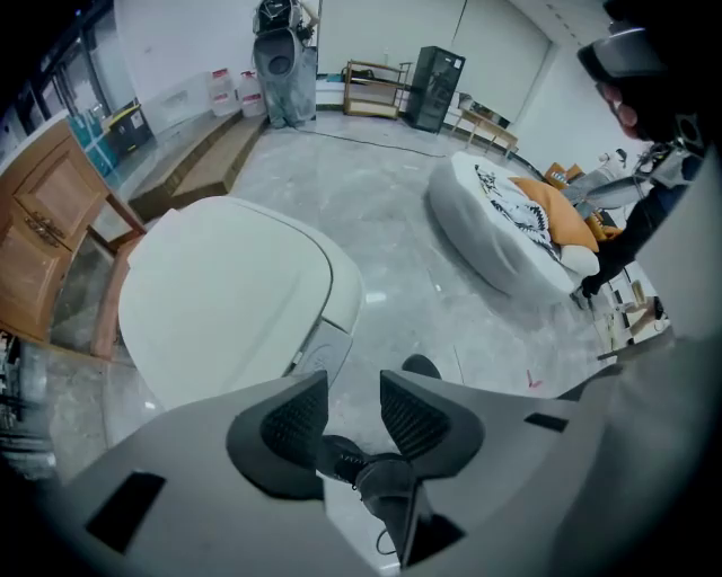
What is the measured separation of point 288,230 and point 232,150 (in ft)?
4.23

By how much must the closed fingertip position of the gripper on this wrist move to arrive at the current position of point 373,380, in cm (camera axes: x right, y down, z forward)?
(3.5, 20.0, 33.3)

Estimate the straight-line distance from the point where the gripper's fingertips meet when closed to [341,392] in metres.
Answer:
0.39

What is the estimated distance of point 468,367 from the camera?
1.547 feet

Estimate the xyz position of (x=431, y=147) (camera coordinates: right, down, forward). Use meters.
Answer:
(0.711, -1.398, 1.297)

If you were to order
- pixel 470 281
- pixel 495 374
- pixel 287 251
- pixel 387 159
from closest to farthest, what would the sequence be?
pixel 287 251 → pixel 495 374 → pixel 470 281 → pixel 387 159

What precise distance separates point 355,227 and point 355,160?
63.3 cm

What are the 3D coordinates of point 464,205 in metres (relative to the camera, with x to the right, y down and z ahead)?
(0.403, -0.323, 0.550)

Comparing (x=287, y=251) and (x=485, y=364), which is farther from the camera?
(x=485, y=364)

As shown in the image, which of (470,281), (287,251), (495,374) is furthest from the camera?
(470,281)

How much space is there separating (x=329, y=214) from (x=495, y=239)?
2.140 feet

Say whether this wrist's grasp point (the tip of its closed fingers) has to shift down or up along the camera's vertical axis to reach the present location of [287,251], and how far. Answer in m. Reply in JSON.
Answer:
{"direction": "up", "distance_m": 0.087}

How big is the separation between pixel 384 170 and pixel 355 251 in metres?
0.69

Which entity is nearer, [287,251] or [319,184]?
[287,251]

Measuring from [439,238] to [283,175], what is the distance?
892 mm

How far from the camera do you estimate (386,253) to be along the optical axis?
2.106 ft

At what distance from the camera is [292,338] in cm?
11.1

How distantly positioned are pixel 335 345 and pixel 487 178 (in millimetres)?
1011

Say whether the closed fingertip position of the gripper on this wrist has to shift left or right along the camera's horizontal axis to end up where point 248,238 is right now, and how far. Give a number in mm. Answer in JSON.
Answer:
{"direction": "left", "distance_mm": 112}

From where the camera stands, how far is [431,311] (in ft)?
1.79

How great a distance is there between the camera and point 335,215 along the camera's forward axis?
0.70m

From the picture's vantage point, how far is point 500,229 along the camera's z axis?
0.46 m

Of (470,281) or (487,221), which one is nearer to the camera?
(487,221)

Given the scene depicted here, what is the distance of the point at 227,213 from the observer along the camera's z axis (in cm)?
15.3

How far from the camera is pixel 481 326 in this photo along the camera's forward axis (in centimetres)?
53.7

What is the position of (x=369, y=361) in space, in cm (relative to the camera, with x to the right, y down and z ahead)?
(3.1, 20.3, 46.3)

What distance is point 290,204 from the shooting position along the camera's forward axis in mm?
708
